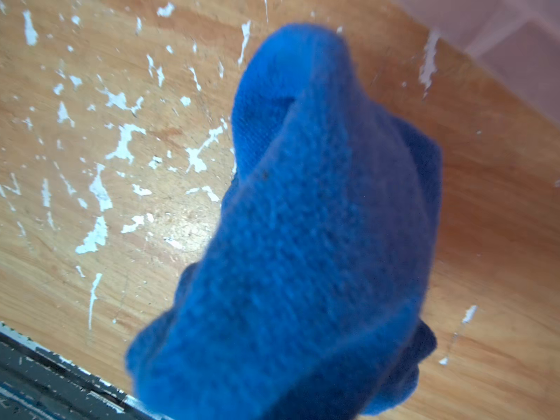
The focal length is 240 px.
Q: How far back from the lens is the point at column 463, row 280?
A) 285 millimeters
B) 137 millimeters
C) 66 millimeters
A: B) 137 millimeters
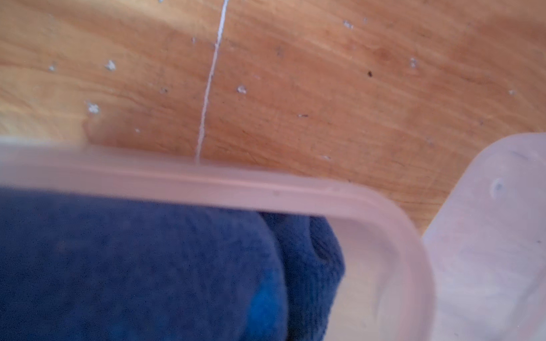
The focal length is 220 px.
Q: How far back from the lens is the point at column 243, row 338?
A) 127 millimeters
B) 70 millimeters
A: B) 70 millimeters
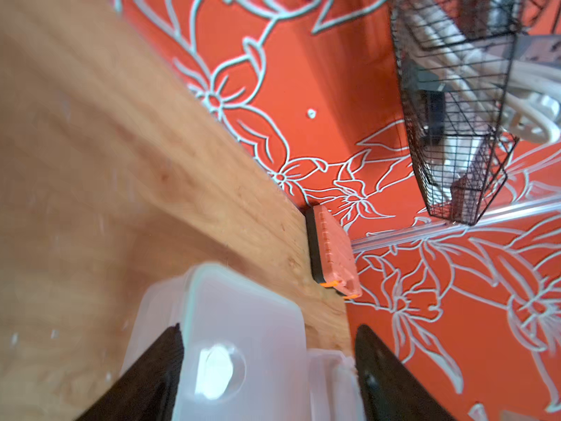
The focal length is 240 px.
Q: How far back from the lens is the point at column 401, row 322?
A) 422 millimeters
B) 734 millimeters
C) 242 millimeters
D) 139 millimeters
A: B) 734 millimeters
